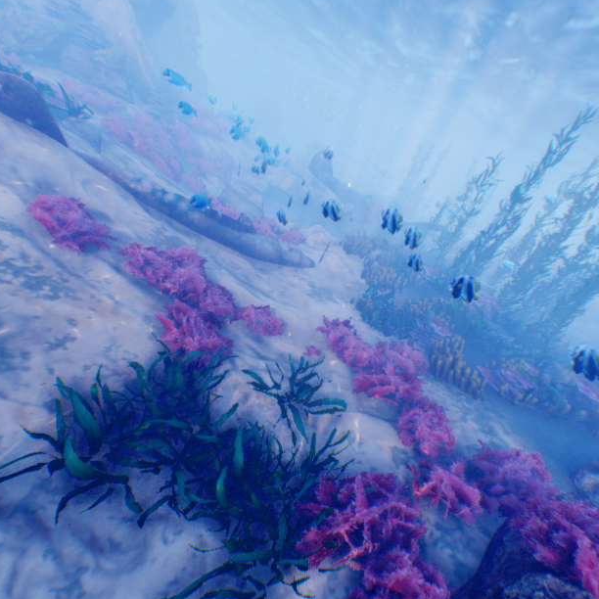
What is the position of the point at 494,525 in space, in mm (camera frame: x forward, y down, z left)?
(4850, 3551, -3070)

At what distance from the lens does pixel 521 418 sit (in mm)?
7751

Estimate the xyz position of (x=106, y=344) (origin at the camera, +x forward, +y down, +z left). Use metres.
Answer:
(5.56, 0.79, 3.43)

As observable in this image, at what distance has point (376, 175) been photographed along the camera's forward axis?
2231 inches

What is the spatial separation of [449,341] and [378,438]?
5716mm

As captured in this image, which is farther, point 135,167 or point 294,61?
point 294,61

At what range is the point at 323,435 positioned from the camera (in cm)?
585

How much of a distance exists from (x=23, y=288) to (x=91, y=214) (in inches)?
113

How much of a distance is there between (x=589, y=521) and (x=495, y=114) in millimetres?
38203

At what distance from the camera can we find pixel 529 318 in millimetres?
15277

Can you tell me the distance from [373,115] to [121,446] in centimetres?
8803

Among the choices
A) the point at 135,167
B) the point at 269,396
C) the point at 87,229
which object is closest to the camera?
the point at 269,396

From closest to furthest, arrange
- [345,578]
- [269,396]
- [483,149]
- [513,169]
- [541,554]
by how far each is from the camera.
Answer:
[541,554]
[345,578]
[269,396]
[483,149]
[513,169]

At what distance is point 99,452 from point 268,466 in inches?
95.4

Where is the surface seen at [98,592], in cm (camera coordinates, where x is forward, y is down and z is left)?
(321, 304, 209)

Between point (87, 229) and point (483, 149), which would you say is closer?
point (87, 229)

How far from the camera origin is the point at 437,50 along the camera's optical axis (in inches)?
917

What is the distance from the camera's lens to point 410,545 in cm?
415

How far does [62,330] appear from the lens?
210 inches

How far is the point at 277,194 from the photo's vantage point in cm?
2536

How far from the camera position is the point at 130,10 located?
19050 millimetres

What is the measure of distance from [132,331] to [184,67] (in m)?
34.4
